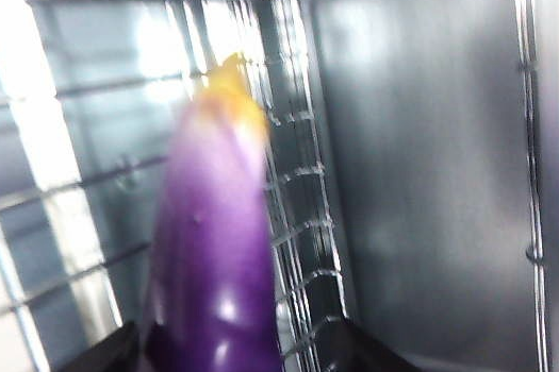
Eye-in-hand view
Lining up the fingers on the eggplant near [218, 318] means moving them 0.5 centimetres to the left and 1.1 centimetres up.
